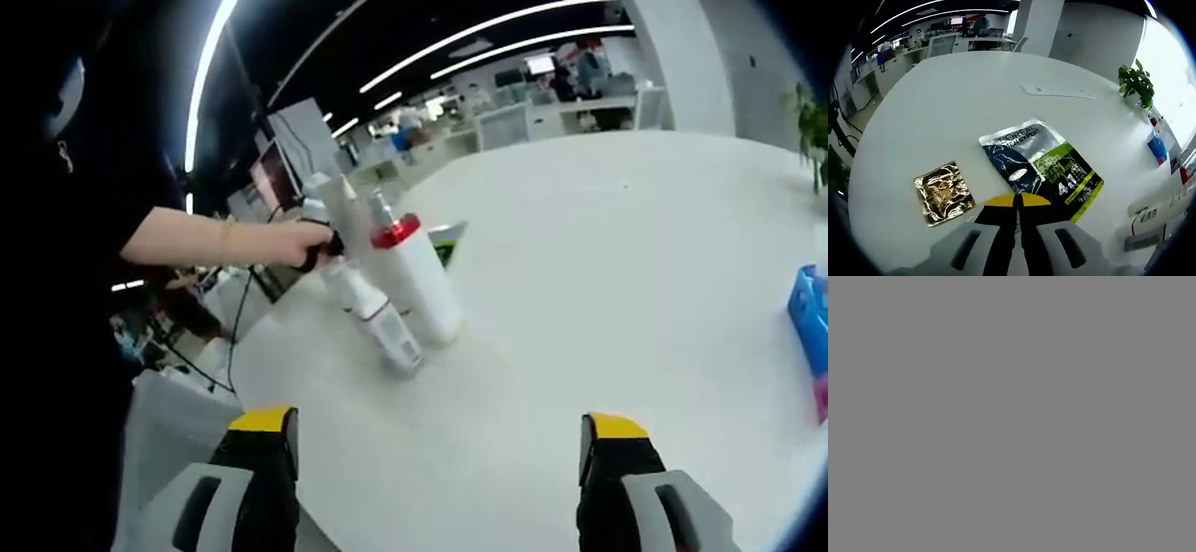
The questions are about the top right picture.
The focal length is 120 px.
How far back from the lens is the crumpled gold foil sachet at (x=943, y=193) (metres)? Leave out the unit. 0.106
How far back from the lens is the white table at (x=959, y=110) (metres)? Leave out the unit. 0.199
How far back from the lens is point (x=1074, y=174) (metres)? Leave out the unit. 0.146
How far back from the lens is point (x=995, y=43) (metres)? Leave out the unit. 2.315
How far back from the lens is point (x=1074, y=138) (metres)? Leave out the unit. 0.196
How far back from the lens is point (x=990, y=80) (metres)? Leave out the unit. 0.296
